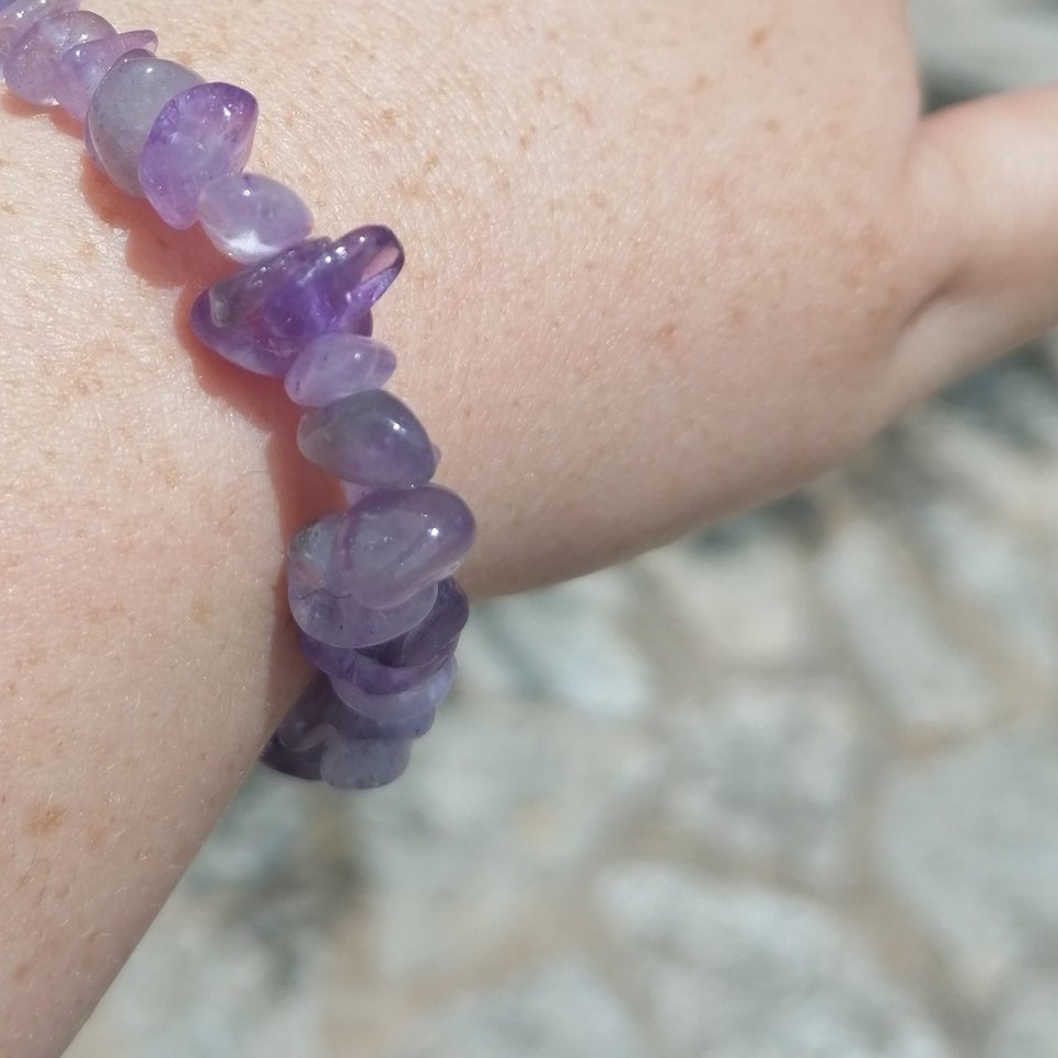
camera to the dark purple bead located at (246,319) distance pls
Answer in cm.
15.8
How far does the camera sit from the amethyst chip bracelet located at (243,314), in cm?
15.8
